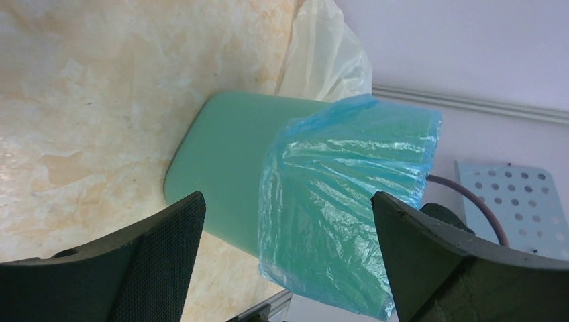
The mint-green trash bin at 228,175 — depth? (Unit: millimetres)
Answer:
296 mm
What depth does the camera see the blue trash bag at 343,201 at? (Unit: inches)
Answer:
9.7 in
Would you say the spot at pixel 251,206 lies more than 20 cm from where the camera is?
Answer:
Yes
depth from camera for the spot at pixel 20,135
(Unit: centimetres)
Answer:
20.4 cm
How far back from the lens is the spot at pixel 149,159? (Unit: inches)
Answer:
12.3 in
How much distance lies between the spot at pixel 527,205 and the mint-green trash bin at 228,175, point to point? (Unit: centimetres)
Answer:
87.2 cm
